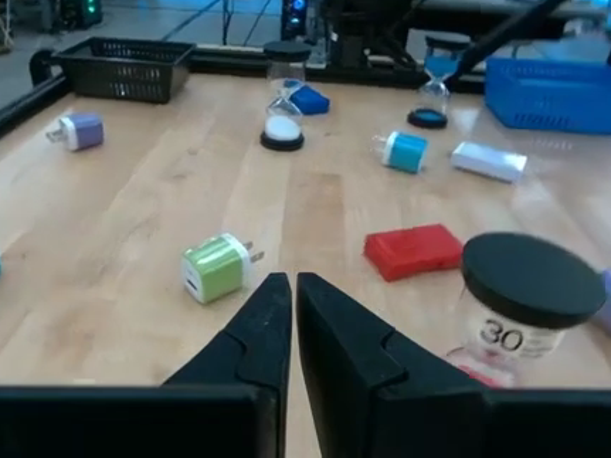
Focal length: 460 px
Which side of the basket at <546, 95> do I nudge, right or left, so it ends up closer to the middle of the image?
right
If you stood beside the camera facing the same way as the lens, which side is the basket at <546, 95> on, right or left?
right
